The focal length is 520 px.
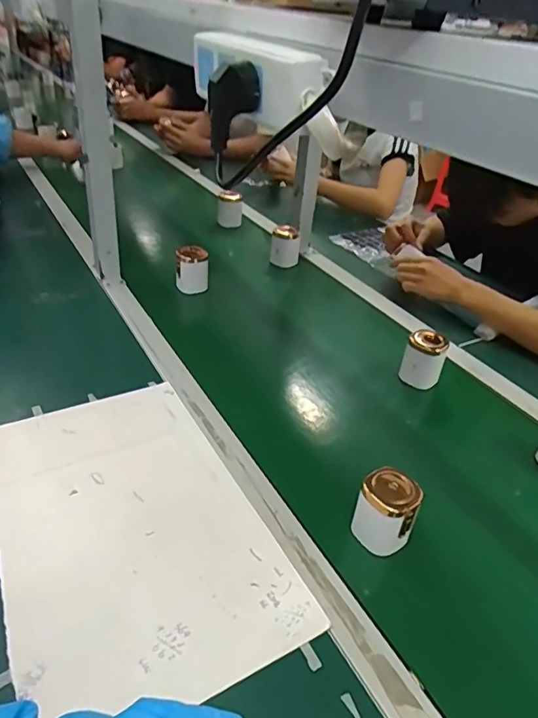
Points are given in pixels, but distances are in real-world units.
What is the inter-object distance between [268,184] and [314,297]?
588mm

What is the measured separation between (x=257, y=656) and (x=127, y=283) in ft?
2.548

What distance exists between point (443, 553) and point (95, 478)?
534 millimetres

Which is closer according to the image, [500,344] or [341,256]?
[500,344]

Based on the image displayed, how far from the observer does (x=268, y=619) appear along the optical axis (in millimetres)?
476

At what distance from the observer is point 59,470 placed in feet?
1.990

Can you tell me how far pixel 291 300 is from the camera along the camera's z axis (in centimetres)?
117.5

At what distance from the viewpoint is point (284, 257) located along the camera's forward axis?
1.124m

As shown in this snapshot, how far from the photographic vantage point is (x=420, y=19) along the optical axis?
0.995 ft

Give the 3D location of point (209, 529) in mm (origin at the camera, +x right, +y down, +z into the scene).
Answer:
(-64, 183, 558)

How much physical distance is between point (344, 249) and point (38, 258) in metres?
0.684

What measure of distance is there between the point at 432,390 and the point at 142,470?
1.487ft

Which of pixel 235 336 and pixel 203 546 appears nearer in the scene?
pixel 203 546

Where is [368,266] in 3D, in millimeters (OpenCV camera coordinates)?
(223, -206, 1164)

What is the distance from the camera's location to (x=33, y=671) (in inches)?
16.62

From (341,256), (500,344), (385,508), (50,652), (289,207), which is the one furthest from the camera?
(289,207)

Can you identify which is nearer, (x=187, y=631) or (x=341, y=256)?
(x=187, y=631)

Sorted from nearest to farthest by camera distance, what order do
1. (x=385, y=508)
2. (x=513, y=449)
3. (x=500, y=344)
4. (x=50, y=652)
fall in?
(x=50, y=652), (x=385, y=508), (x=513, y=449), (x=500, y=344)

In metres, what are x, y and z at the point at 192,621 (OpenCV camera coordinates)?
(-0.069, 0.234, 0.466)

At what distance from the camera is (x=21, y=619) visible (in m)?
0.458

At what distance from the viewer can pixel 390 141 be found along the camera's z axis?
1.391 metres

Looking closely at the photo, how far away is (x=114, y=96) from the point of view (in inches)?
98.05

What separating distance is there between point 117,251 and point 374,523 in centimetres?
75.1
